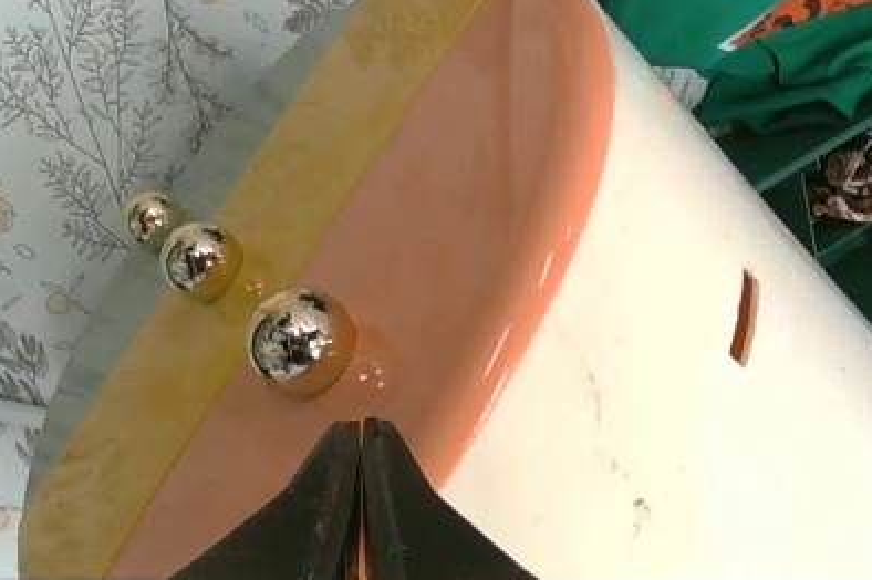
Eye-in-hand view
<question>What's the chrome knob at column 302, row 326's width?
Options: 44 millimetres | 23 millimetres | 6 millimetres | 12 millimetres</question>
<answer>23 millimetres</answer>
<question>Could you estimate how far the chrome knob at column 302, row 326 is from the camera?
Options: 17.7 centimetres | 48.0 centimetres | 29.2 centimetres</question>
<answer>17.7 centimetres</answer>
